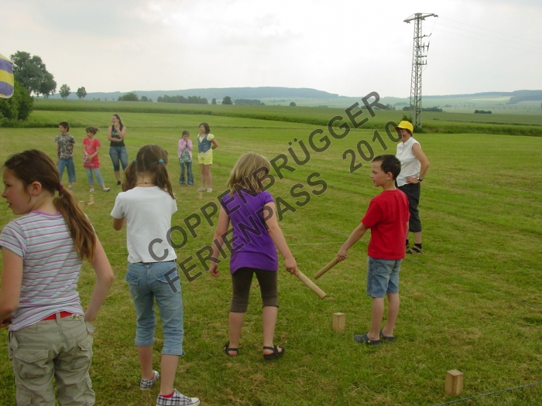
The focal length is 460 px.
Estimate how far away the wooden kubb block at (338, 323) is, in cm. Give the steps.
Edge pixels: (338, 312), (338, 332)
Actual size ≈ 22.6 cm
Apparent size = 332 - 312 = 20 px
Depth = focal length · actual size / apparent size = 460 · 22.6 / 20 = 519.8 cm
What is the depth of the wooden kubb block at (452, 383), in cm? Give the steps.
Edge pixels: (454, 369), (454, 395)
Actual size ≈ 22.1 cm
Apparent size = 395 - 369 = 26 px
Depth = focal length · actual size / apparent size = 460 · 22.1 / 26 = 391.0 cm
